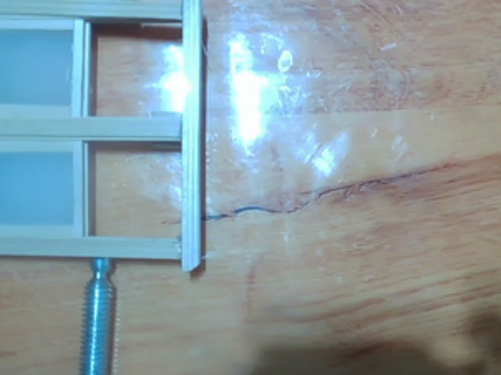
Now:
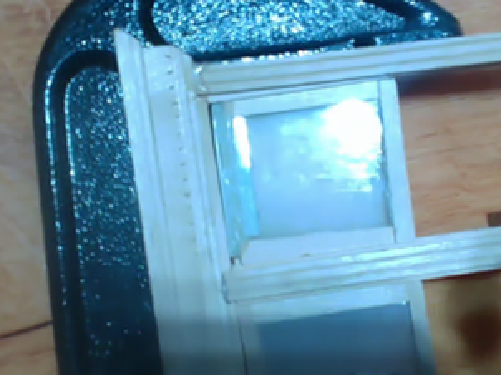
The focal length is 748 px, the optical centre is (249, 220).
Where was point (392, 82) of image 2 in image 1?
[81, 21]
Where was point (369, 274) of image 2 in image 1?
[51, 132]
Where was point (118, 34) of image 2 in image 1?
out of view
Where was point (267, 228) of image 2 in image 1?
[1, 97]
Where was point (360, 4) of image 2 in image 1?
out of view
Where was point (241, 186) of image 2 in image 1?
out of view
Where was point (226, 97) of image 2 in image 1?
out of view
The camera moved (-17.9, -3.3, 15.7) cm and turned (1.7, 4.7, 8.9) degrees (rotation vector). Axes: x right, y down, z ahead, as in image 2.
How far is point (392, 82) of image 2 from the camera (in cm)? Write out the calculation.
Same point in image 1: (81, 21)
Lens distortion: small
With the camera's turn undone = (81, 21) rotated by (-1.7, -4.7, -8.9) degrees = (-11, 74)
Disparity in x = -11 − 392 = -403 px
Pixels from centre = -11 − 249 = -260 px
Depth = (focal length × move right − pixels from centre × move ahead) / disparity = (748 × (-17.9) − (-260) × 15.7) / (-403) = (-13389.2 − (-4082)) / (-403) = -9307.2 / (-403) = 23.1 cm
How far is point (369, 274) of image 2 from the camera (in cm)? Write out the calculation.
Same point in image 1: (51, 132)
Lens distortion: small
With the camera's turn undone = (51, 132) rotated by (-1.7, -4.7, -8.9) degrees = (-25, 190)
Disparity in x = -25 − 369 = -394 px
Pixels from centre = -25 − 249 = -274 px
Depth = (focal length × move right − pixels from centre × move ahead) / disparity = (748 × (-17.9) − (-274) × 15.7) / (-394) = (-13389.2 − (-4301.8)) / (-394) = -9087.4 / (-394) = 23.1 cm
